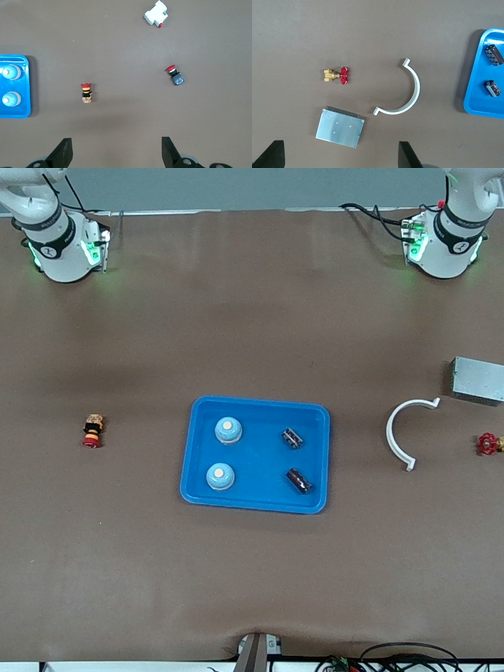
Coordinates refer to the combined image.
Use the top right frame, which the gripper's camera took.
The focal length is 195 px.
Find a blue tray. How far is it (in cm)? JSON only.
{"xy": [492, 74], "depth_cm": 60.2}
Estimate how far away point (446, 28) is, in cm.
57.7
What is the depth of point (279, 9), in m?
0.561
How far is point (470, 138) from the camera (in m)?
0.643
